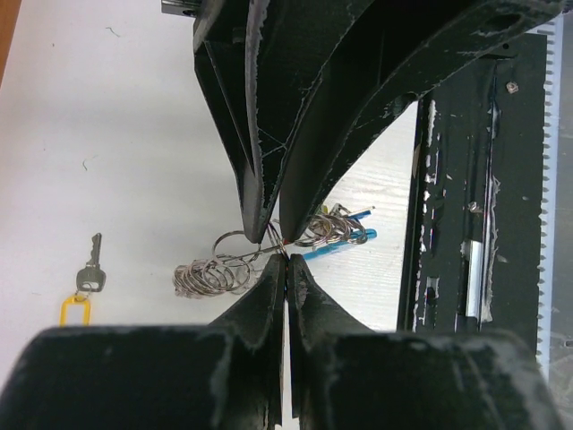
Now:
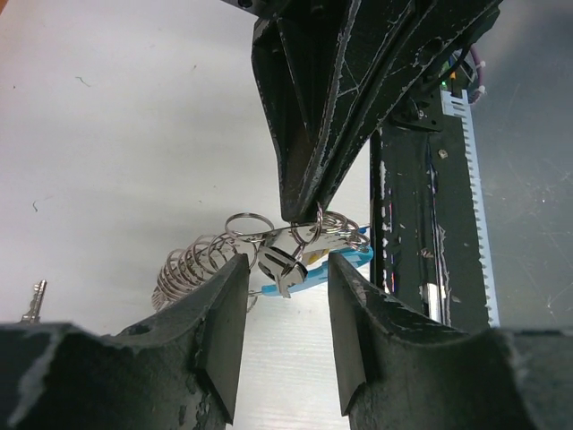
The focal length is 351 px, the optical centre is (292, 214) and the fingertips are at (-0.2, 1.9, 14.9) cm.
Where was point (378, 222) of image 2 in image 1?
[422, 172]
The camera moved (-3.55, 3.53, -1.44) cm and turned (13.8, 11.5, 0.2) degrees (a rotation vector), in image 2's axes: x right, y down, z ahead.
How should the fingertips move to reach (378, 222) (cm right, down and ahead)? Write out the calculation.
In image 1: (422, 172)
Lens distortion: small
Corrected for the turn = (422, 172) rotated by (-13.8, -11.5, -0.2) degrees = (346, 257)
Shift in y = 257 - 222 = 35 px
Pixels from centre = 257 - 214 = 43 px
Depth = (focal length × move down - pixels from centre × move ahead) / shift = (351 × 3.53 - 43 × (-1.44)) / 35 = (1239.03 - (-61.92)) / 35 = 1300.95 / 35 = 37.2 cm
Right of the camera = (x - centre x) × depth / focal length = (378 - 292) × 37.2 / 351 = 9.1 cm
Down from the camera = (y - centre y) × depth / focal length = (222 - 214) × 37.2 / 351 = 0.8 cm
From the fingertips = (right, down, depth) - fingertips = (9.1, 0.8, 37.2) - (-0.2, 1.9, 14.9) = (9.3, -1.1, 22.3) cm
Is that point where the fingertips would close? no
